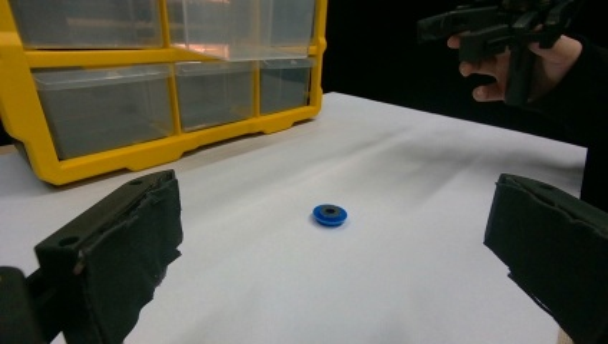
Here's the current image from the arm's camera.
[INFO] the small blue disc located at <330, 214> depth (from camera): 26 centimetres
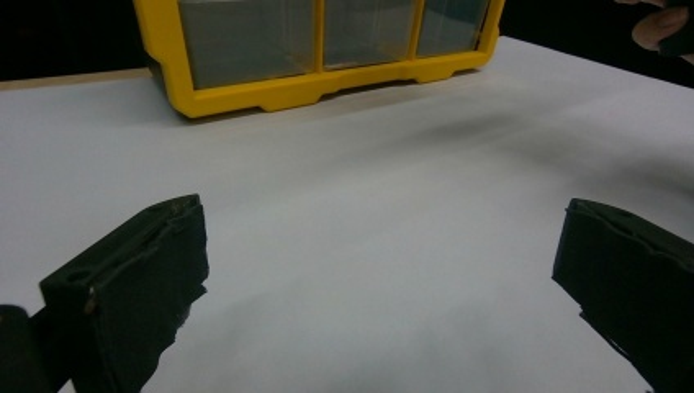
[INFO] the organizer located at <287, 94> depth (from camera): 32 centimetres
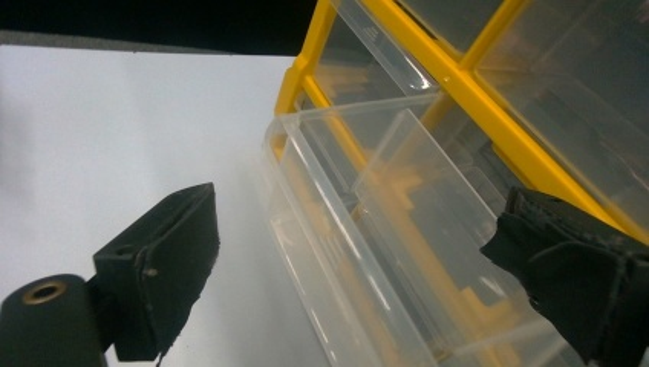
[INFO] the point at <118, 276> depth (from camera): 6 centimetres
